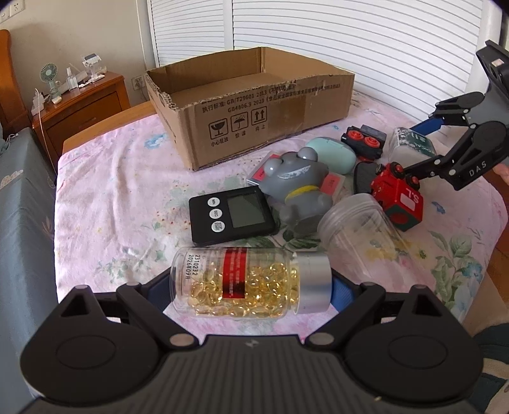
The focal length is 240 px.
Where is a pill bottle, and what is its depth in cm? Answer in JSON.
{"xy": [234, 282], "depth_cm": 12.3}
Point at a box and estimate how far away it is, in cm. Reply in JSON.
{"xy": [221, 105], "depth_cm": 20.8}
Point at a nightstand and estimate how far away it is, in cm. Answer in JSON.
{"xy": [82, 108], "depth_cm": 76.2}
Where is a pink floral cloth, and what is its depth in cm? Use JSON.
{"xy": [124, 187], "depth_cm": 23.8}
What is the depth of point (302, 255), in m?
0.131
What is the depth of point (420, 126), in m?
0.239
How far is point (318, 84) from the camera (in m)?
0.249
